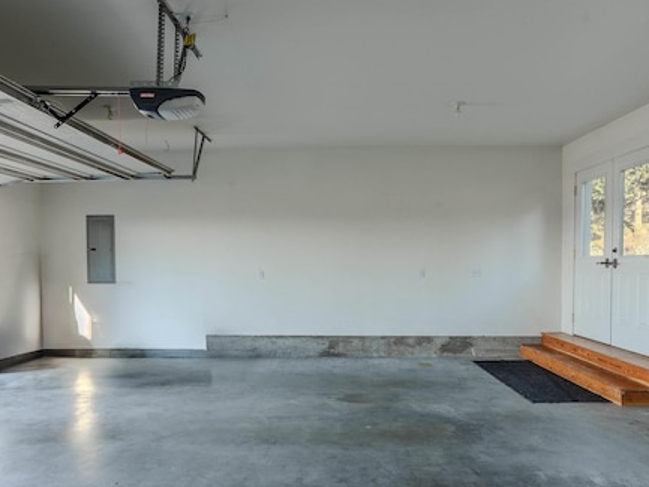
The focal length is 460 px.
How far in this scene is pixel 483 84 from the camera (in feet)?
12.0

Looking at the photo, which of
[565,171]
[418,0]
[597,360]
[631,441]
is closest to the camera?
[418,0]

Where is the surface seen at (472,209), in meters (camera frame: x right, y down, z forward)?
(1.97, -0.46, 5.91)

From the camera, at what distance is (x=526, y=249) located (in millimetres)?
5852

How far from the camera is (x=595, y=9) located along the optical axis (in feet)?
8.12

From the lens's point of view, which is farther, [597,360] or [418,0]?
[597,360]

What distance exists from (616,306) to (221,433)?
13.4 feet

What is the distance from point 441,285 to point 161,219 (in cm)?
383

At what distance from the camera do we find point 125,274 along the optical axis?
20.7 ft

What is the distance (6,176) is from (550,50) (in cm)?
510

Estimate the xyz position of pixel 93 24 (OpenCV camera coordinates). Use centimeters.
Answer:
(-136, -130, 274)

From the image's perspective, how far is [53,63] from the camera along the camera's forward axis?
10.9ft

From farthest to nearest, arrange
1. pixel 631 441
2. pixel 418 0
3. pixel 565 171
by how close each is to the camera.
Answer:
pixel 565 171 > pixel 631 441 > pixel 418 0

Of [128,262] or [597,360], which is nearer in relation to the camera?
[597,360]

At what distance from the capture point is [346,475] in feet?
9.14

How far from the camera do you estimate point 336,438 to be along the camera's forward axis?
11.0 feet

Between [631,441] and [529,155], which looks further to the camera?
[529,155]

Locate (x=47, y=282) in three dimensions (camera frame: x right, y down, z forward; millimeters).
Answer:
(-3713, 512, 6401)

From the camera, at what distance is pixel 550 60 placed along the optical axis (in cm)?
316

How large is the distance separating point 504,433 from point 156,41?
12.0 feet

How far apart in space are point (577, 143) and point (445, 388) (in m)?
3.41

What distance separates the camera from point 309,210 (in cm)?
609

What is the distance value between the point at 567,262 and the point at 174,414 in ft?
15.8
